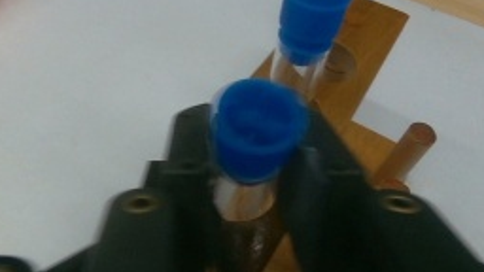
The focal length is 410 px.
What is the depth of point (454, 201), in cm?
20.6
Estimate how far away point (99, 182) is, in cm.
20.6
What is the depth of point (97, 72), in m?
0.253
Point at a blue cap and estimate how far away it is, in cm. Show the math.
Pixel: (259, 118)
Opposite edges: (259, 80), (259, 180)
Size in the image = 180 - 80 = 100 px
Physical size ≈ 2.1 cm
Depth = focal length · physical size / size in the image = 410 · 2.1 / 100 = 8.6 cm
